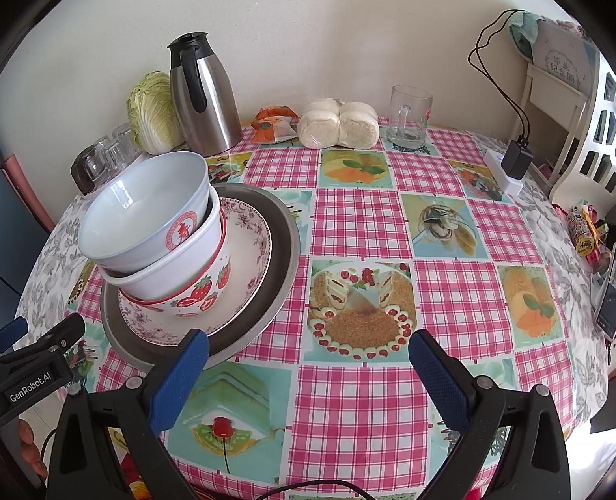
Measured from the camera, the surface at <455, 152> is 0.42 meters away.
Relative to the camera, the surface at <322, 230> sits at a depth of 0.31 meters.
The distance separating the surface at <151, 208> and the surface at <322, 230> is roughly 0.20 meters.
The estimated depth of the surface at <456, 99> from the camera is 0.47 meters.
